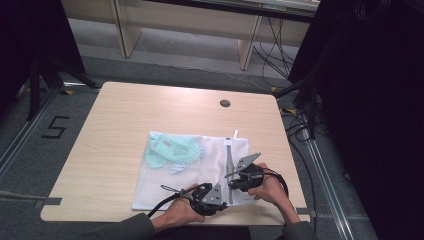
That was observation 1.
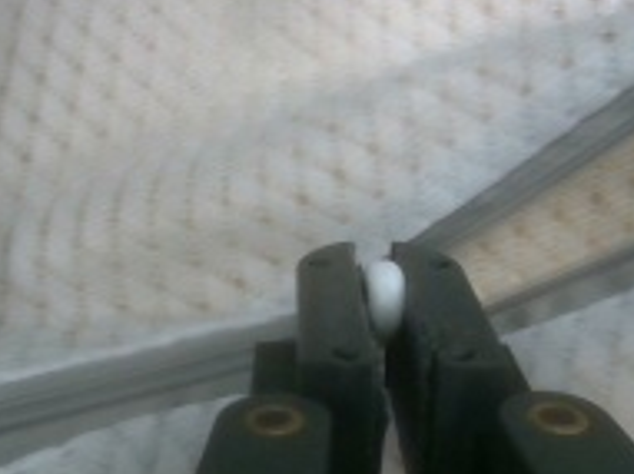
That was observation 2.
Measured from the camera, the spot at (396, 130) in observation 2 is 131 mm away.
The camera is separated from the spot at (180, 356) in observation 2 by 100 mm.
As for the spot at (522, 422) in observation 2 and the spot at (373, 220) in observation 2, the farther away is the spot at (373, 220) in observation 2.
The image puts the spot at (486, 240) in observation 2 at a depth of 127 mm.
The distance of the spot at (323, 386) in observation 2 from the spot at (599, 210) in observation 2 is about 75 mm.
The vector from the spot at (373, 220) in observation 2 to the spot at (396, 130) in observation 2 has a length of 17 mm.
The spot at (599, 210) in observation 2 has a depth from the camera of 128 mm.
